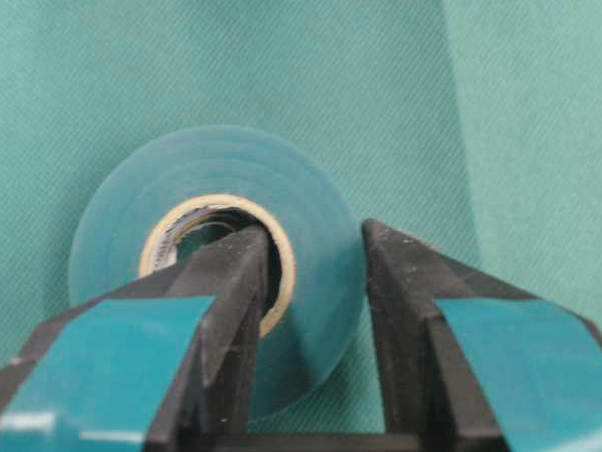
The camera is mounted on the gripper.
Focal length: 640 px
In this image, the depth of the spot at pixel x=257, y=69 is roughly 0.165 m.
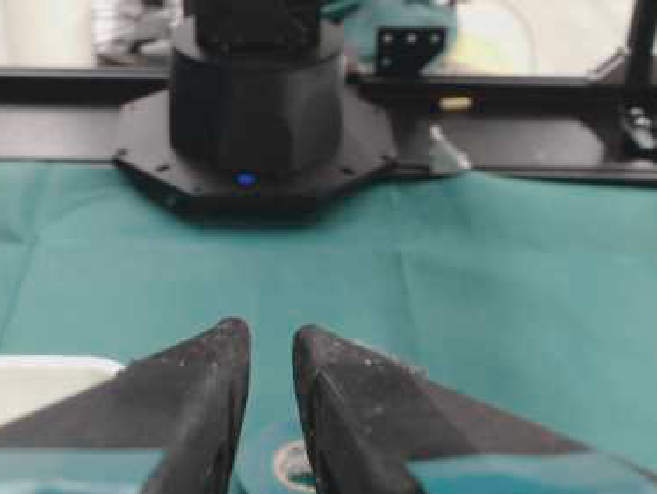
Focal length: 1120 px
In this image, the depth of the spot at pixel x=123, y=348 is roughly 0.637 m.
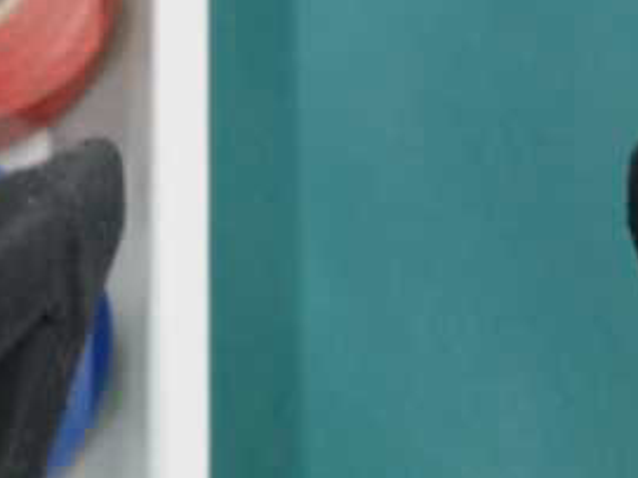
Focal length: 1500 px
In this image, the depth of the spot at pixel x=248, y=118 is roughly 0.319 m.
